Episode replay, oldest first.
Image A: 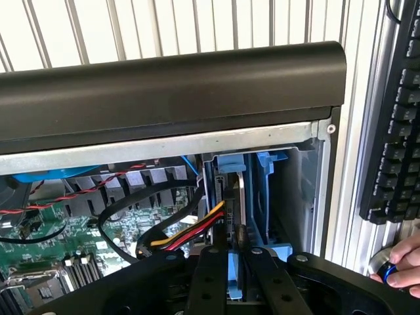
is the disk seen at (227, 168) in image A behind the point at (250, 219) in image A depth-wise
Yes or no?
no

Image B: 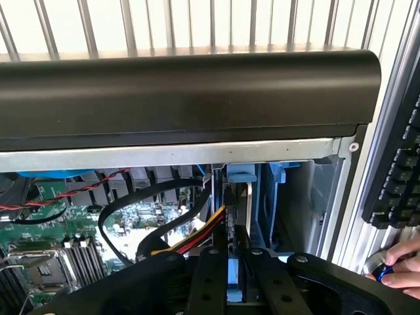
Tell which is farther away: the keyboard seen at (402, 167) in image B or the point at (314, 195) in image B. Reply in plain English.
The keyboard seen at (402, 167) in image B is more distant.

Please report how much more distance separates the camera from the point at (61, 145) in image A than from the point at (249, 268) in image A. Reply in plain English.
Roughly 3.2 cm.

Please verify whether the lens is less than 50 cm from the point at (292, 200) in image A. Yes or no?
yes

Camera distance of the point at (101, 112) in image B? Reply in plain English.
That's 11.3 cm.

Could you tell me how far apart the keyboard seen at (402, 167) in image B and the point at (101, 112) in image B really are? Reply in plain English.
About 32.9 cm apart.

